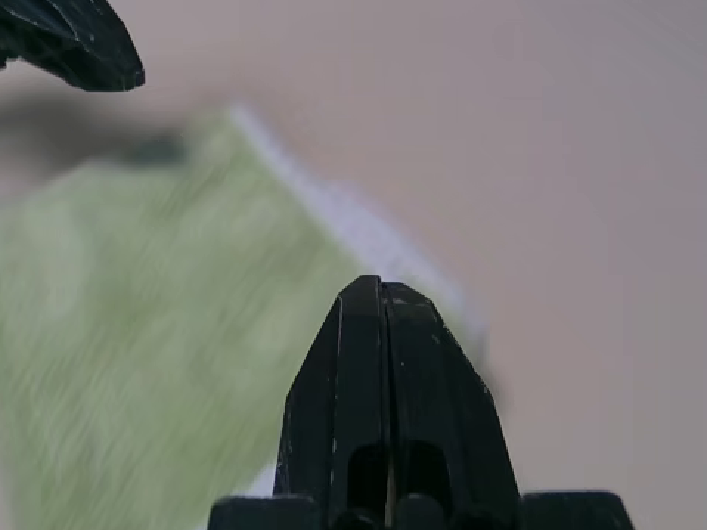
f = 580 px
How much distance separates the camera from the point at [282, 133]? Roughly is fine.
30 centimeters.
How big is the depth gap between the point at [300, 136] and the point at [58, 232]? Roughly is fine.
7 centimeters.
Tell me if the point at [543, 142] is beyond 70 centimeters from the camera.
No.
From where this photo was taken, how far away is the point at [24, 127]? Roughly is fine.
29 centimeters.
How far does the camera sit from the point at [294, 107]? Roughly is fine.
32 centimeters.
